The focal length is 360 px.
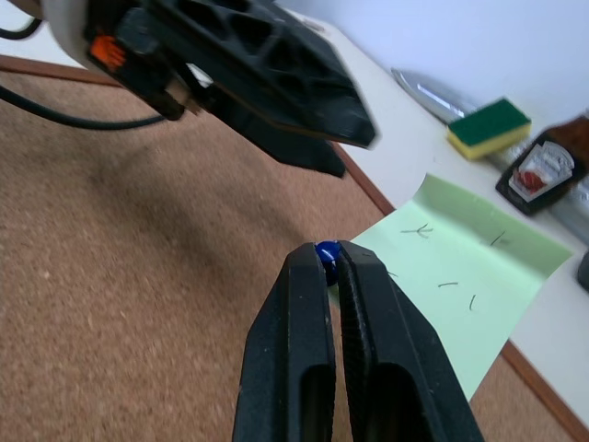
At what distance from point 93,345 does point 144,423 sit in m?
0.037

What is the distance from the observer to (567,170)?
430mm

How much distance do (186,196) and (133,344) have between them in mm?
99

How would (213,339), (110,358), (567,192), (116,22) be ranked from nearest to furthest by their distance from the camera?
(116,22)
(110,358)
(213,339)
(567,192)

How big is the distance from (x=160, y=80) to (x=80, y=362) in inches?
4.28

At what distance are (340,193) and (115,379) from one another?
0.216 metres

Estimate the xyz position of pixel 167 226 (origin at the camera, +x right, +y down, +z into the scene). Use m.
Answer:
(-0.067, 0.003, 0.198)

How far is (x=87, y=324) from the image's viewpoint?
0.145m

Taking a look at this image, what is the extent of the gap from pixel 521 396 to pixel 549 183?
332mm

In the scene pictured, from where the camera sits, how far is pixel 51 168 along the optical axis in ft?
0.648

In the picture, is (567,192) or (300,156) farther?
(567,192)

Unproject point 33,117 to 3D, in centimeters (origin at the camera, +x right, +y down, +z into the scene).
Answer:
(-15.9, -6.5, 22.2)

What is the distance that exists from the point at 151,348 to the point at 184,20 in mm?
122

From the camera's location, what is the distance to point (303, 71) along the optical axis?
9.9 centimetres

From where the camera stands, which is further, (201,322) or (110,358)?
(201,322)

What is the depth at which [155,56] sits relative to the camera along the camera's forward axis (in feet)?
0.375

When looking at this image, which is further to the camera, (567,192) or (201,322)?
(567,192)

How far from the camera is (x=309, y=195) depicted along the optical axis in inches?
11.00

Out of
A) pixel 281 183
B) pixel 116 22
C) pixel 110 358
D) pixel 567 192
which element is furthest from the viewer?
pixel 567 192

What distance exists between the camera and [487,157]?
0.553 meters

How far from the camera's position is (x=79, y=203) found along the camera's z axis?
0.614ft

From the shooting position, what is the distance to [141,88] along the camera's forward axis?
0.424 feet

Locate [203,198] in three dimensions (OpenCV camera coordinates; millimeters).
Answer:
(-53, -15, 226)
